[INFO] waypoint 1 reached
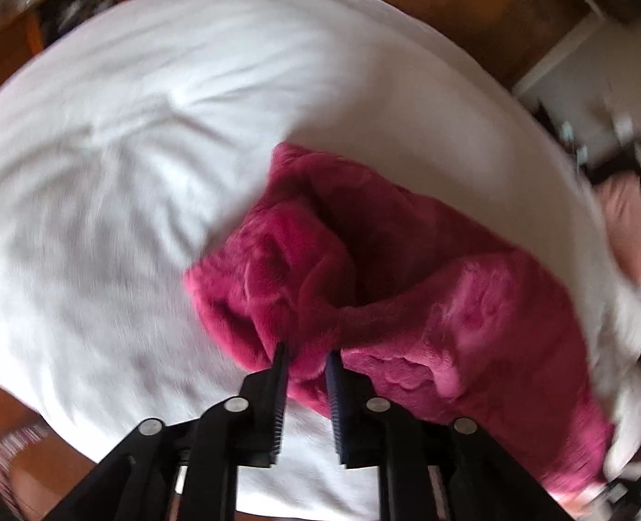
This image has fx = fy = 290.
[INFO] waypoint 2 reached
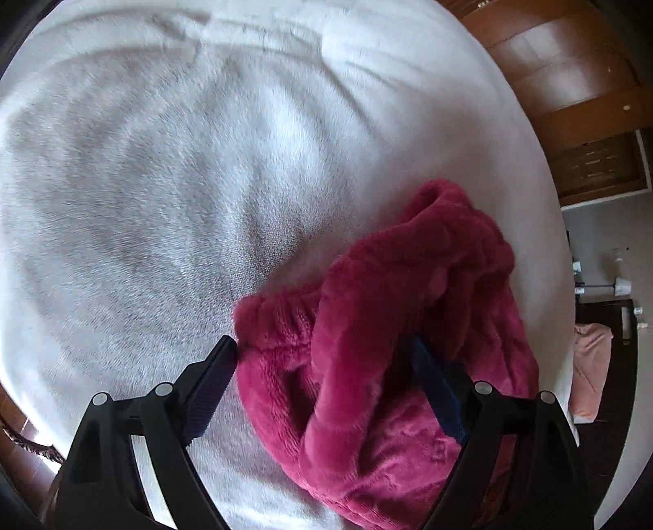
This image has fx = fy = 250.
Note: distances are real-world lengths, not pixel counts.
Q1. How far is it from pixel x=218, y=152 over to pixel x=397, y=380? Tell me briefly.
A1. 14.1 cm

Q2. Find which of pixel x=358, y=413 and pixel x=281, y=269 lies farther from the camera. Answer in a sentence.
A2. Pixel x=281, y=269 lies farther out.

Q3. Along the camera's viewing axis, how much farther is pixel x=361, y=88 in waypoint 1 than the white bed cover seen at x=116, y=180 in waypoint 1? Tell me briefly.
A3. Close to 9.1 cm.

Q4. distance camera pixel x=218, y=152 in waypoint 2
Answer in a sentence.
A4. I'd estimate 11.5 cm.

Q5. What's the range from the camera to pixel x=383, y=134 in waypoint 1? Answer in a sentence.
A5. I'd say 31.8 cm.

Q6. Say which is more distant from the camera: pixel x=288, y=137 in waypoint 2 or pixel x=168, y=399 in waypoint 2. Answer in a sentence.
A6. I think pixel x=288, y=137 in waypoint 2.

